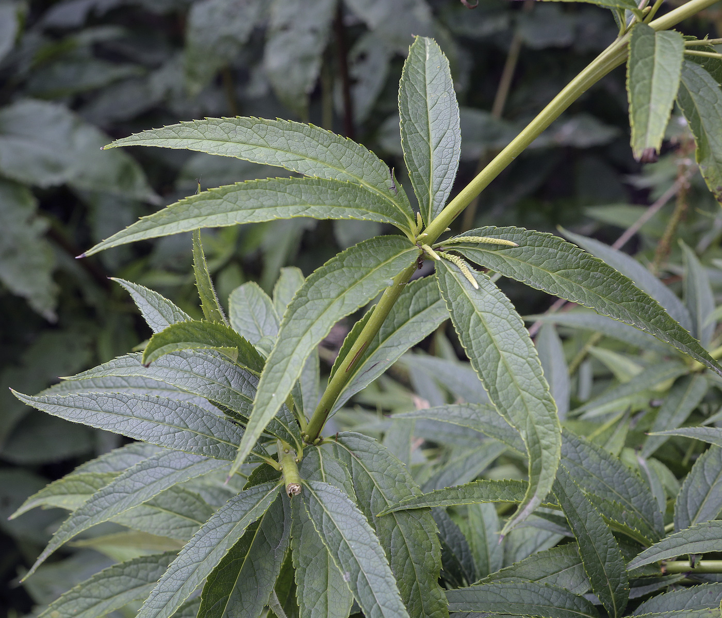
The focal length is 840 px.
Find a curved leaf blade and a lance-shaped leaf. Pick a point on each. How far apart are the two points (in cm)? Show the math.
Curved leaf blade: at (281, 151), depth ~ 29.4 cm
Lance-shaped leaf: at (261, 206), depth ~ 27.4 cm
Difference across the image ~ 2.2 cm
Depth difference = 29.4 - 27.4 = 2.0 cm
Straight-line distance = sqrt(difference across the image**2 + depth difference**2) = sqrt(2.2**2 + 2.0**2) = 3.0 cm
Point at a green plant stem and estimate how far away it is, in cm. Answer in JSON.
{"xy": [356, 352], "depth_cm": 31.7}
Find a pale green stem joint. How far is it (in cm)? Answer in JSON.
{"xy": [289, 468], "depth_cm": 31.3}
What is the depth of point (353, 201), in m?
0.288
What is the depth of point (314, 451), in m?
0.327
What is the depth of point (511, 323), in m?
0.275
